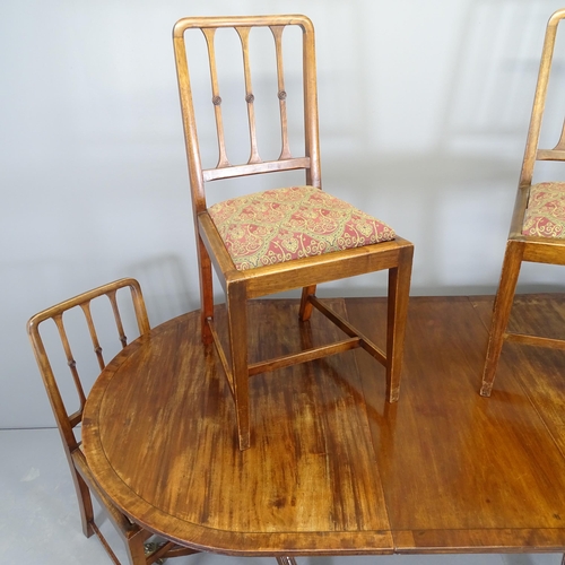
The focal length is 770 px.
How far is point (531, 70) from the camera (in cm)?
228.0
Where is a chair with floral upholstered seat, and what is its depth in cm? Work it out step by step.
Position in the image: (275, 215)
Opposite edges: (227, 18), (319, 357)
Size in the image = √((319 − 227)² + (357 − 18)²) = 351 px
Real size ≈ 85.4 cm
Distance = focal length × real size ÷ size in the image = 770 × 85.4 ÷ 351 = 187.3 cm
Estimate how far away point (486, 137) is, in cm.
238.0
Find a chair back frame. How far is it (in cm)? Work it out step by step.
Position in the image: (250, 101)
Opposite edges: (245, 17), (250, 173)
Size in the image = √((250 − 245)² + (173 − 17)²) = 156 px
Real size ≈ 40.6 cm
Distance = focal length × real size ÷ size in the image = 770 × 40.6 ÷ 156 = 200.4 cm
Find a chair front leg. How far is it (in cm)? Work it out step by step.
Position in the image: (240, 358)
Opposite edges: (235, 284), (243, 450)
Size in the image = √((243 − 235)² + (450 − 284)²) = 166 px
Real size ≈ 37.0 cm
Distance = focal length × real size ÷ size in the image = 770 × 37.0 ÷ 166 = 171.6 cm
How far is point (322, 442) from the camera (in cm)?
182.5
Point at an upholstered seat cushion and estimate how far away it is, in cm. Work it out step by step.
Position in the image: (292, 225)
Opposite edges: (217, 227), (387, 225)
Size in the image = √((387 − 217)² + (227 − 225)²) = 170 px
Real size ≈ 39.8 cm
Distance = focal length × real size ÷ size in the image = 770 × 39.8 ÷ 170 = 180.3 cm
